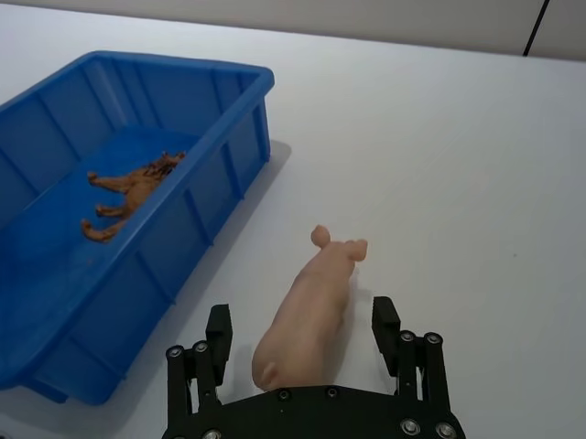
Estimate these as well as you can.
Depth ordering question: the pink pig near column 316, row 293 in front of pixel column 96, row 23 relative to the camera? Answer: Yep.
Depth ordering question: pixel column 319, row 409 in front of pixel column 324, row 193 relative to the camera? Answer: Yep.
Depth ordering question: pixel column 72, row 364 in front of pixel column 16, row 315 relative to the camera? Answer: Yep.
Depth ordering question: pixel column 539, row 383 in front of pixel column 20, row 186 relative to the camera? Answer: Yep.
Estimate the distance that separates pixel column 96, row 23 and the pink pig near column 316, row 293. [cm] Number only. Answer: 60.8
